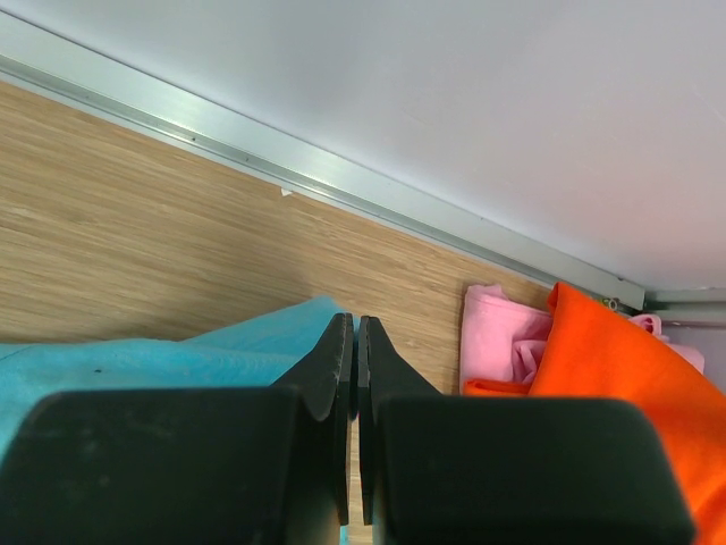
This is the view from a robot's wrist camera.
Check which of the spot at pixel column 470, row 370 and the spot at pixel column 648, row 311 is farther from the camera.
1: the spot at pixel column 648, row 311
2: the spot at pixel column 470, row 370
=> 1
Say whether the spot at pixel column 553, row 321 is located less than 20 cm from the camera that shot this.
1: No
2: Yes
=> 1
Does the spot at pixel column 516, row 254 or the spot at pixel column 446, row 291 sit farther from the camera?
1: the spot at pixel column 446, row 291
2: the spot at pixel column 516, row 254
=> 2
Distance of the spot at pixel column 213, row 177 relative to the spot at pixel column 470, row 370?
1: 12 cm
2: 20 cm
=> 2
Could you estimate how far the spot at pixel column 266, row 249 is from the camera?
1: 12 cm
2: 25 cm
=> 2
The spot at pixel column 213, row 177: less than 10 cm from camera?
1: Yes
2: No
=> 2
